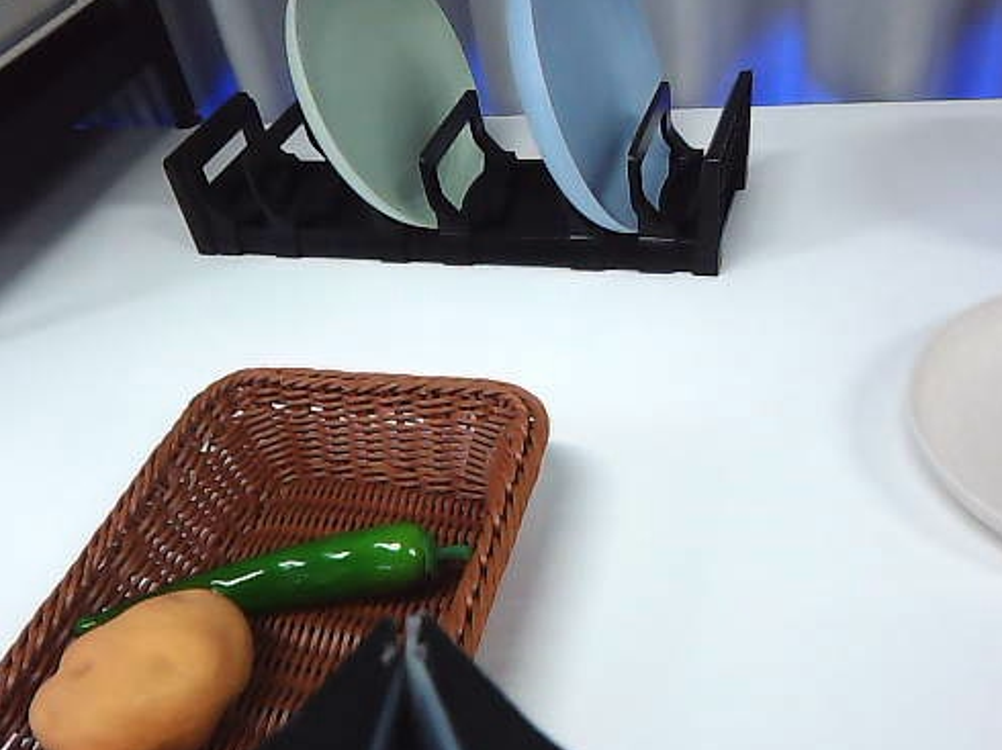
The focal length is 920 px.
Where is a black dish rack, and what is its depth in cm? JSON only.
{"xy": [506, 199], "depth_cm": 66.9}
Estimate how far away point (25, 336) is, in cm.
69.7
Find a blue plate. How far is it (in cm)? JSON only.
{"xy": [583, 88], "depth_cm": 59.0}
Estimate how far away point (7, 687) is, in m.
0.376
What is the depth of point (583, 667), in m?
0.403
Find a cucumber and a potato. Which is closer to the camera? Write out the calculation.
Cucumber: pixel (291, 577), depth: about 41.8 cm
Potato: pixel (142, 681), depth: about 35.7 cm
Compare the depths: 35.7 < 41.8
Closer to the camera: potato
